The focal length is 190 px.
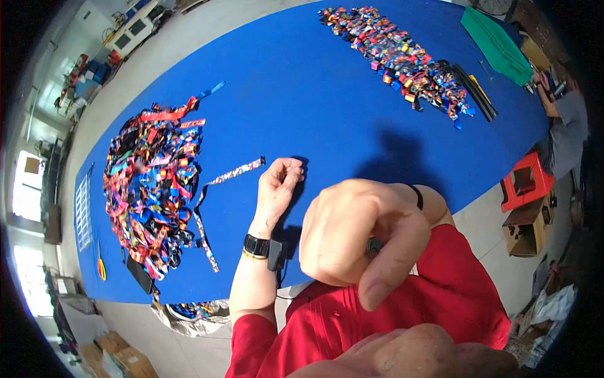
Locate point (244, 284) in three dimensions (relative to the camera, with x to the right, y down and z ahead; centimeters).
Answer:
(-11.4, 20.7, 35.0)

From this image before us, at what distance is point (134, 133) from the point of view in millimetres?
493

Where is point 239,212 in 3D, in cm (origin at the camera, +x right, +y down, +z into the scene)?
(-14.5, 6.8, 44.4)

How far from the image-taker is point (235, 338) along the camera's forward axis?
0.863 feet

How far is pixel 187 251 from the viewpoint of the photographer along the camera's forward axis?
44.2cm

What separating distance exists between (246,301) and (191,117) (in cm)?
57.1

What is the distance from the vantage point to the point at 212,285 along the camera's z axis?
424 mm

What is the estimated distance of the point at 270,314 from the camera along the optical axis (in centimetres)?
35.6

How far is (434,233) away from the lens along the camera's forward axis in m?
0.253

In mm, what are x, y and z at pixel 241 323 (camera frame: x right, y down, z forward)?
(-116, 276, 297)

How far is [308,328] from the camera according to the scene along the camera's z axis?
23.5 cm

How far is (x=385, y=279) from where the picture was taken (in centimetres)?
8.8

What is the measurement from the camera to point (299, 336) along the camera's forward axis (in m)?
0.224
